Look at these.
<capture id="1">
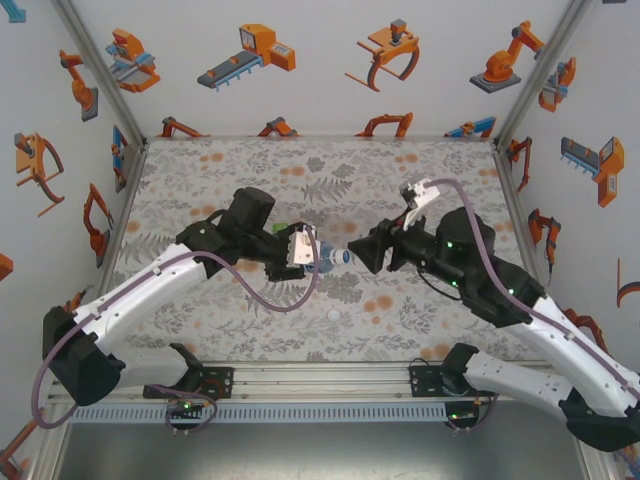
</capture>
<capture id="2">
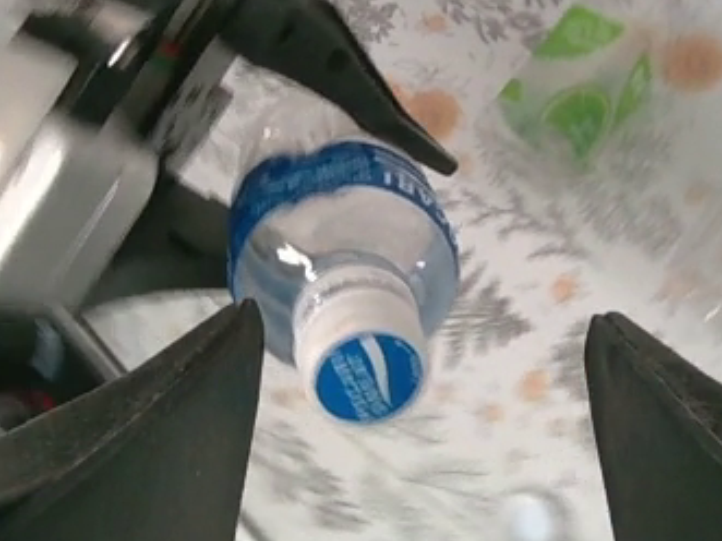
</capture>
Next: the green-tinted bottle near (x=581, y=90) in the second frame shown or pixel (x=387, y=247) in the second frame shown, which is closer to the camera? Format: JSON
{"value": "pixel (x=387, y=247) in the second frame shown"}
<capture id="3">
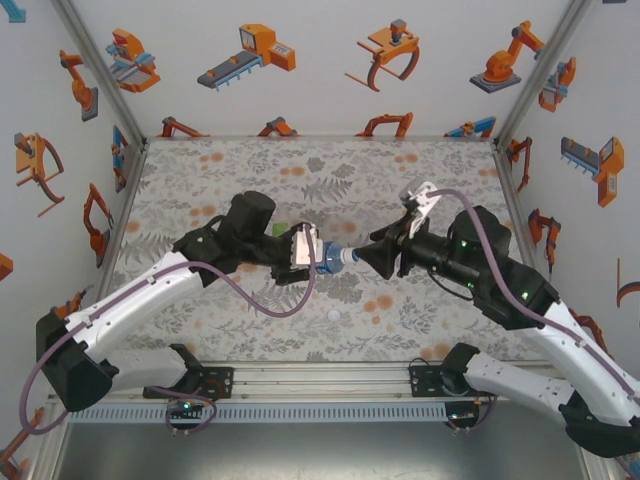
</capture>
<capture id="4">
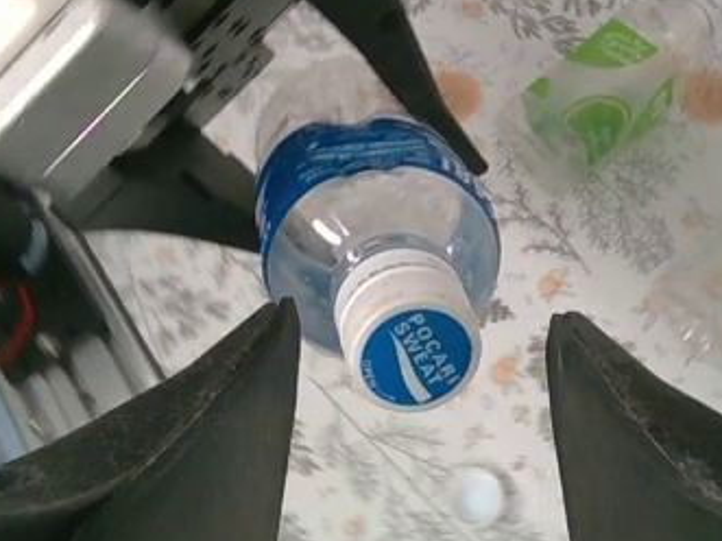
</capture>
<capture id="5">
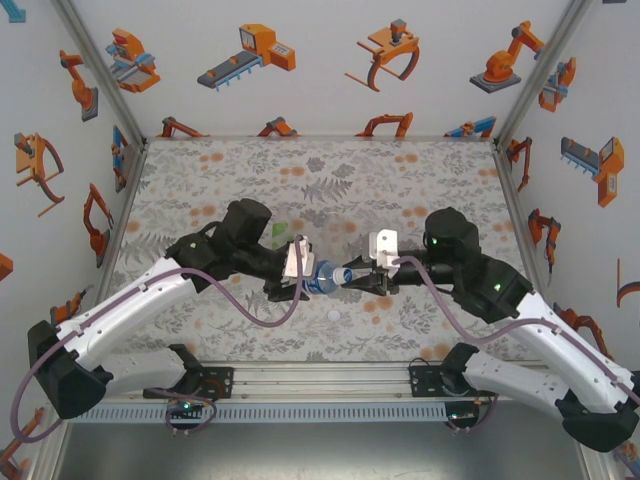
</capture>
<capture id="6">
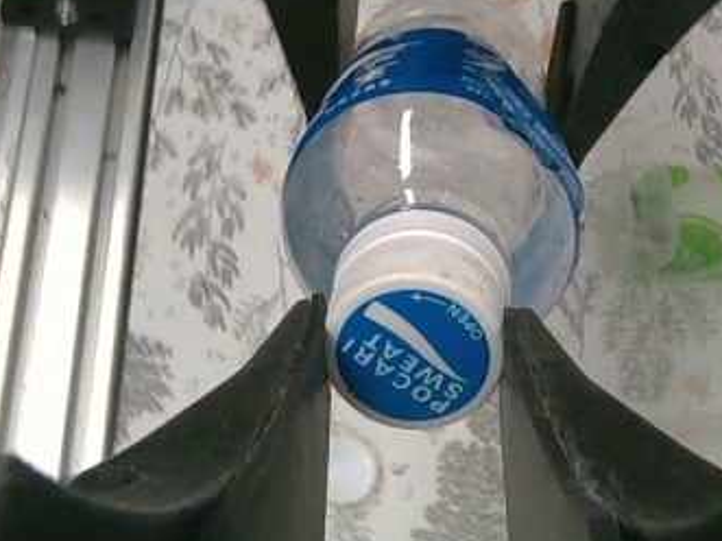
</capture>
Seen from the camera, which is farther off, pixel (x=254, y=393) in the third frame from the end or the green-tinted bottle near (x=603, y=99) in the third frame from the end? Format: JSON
{"value": "green-tinted bottle near (x=603, y=99) in the third frame from the end"}
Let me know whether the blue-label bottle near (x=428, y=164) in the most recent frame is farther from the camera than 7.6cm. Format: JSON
{"value": true}
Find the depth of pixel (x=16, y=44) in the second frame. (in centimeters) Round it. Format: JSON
{"value_cm": 16}
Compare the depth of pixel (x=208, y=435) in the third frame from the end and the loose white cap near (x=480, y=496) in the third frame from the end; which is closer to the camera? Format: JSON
{"value": "pixel (x=208, y=435) in the third frame from the end"}
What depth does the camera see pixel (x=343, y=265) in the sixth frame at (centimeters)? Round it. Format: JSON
{"value_cm": 14}
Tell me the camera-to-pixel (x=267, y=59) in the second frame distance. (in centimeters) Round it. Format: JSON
{"value_cm": 23}
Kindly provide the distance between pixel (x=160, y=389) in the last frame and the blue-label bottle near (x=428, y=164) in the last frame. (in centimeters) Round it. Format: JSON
{"value_cm": 31}
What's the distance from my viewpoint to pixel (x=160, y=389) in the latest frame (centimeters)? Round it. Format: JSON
{"value_cm": 43}
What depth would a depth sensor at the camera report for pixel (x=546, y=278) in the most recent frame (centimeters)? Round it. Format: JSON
{"value_cm": 17}
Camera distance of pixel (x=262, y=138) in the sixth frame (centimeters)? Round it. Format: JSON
{"value_cm": 49}
